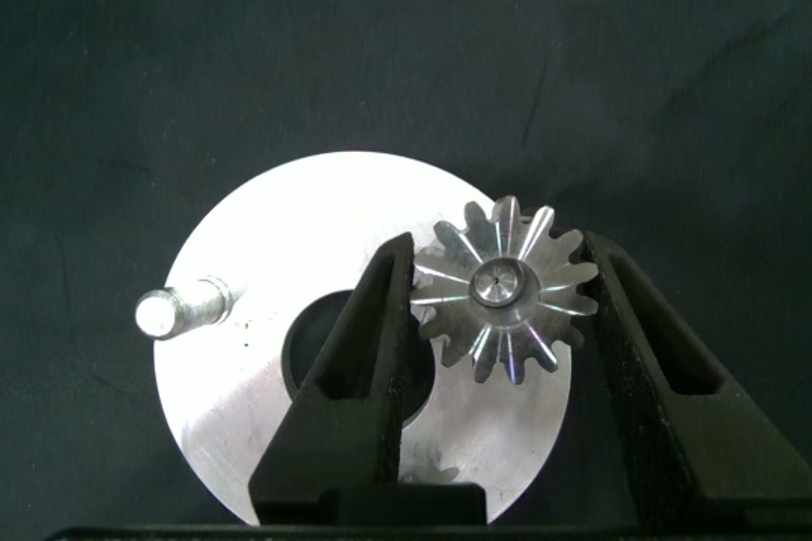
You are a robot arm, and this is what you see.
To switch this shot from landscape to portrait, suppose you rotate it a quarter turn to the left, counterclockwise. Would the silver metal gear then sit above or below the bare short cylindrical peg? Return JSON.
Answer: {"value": "above"}
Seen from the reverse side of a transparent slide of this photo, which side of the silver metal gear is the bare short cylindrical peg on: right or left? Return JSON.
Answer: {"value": "right"}
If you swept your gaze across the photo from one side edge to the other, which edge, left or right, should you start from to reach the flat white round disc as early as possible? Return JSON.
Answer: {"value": "left"}
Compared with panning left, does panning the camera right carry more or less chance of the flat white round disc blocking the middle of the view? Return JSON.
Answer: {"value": "less"}
